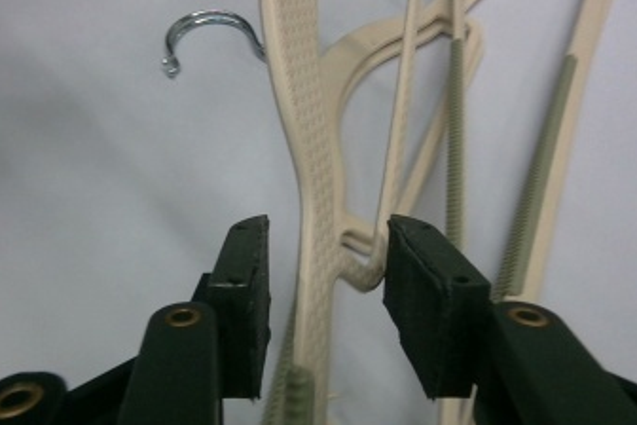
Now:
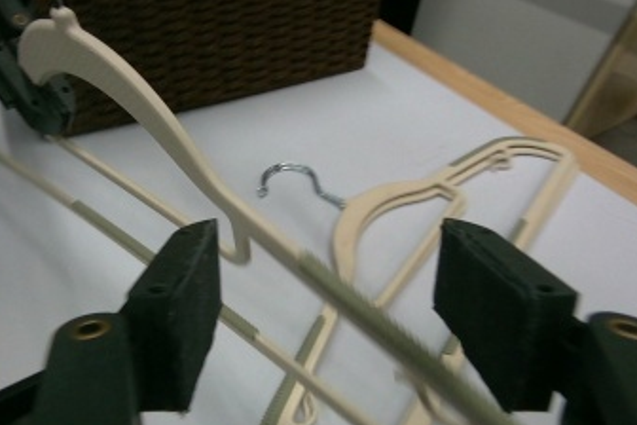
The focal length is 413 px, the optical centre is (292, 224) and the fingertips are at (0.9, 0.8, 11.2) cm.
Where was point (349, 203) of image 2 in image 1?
[318, 64]
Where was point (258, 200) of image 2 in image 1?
[169, 82]
